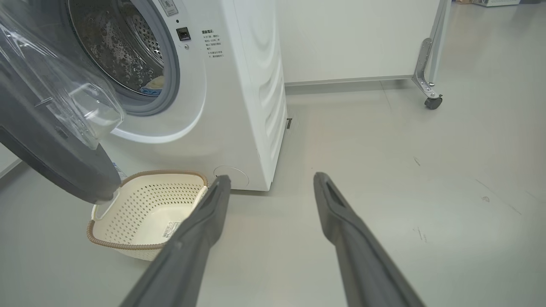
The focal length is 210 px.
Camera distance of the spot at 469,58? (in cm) It's roughly 115.3 centimetres from the lens.
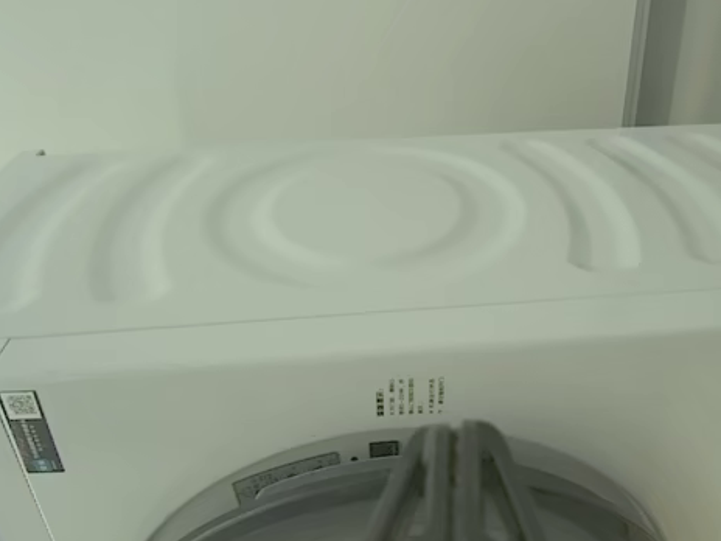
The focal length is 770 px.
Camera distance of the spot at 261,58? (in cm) It's roughly 103.1 centimetres from the lens.
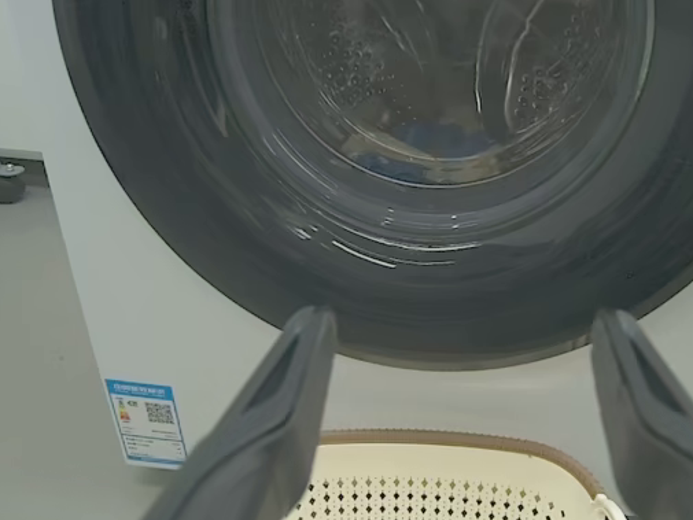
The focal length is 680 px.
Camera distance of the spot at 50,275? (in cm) It's roughly 111.7 centimetres from the lens.
